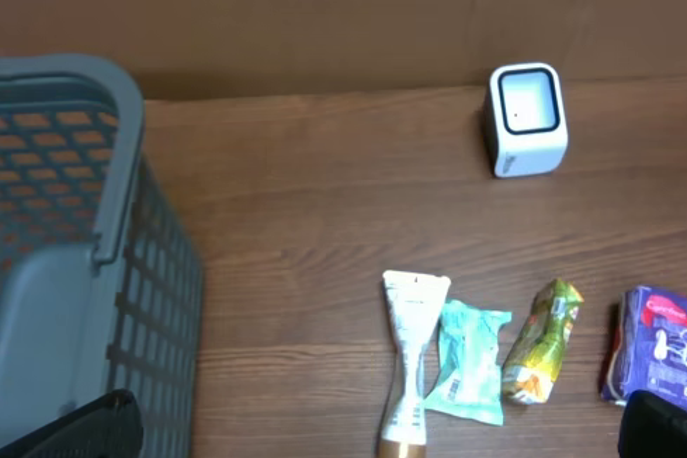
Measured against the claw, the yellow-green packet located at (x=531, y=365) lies right.
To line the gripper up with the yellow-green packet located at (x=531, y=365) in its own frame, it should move 0.161 m right and 0.233 m down.
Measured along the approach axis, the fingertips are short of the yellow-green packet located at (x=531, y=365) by 0.295 m.
